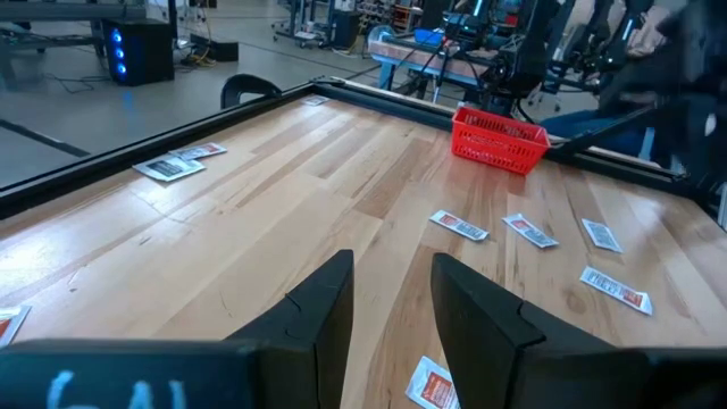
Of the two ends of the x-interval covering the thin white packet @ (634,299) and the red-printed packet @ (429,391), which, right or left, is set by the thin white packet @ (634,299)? right
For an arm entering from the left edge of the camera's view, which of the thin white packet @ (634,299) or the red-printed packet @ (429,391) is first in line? the red-printed packet
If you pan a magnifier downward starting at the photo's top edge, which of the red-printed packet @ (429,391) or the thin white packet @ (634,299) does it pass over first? the thin white packet
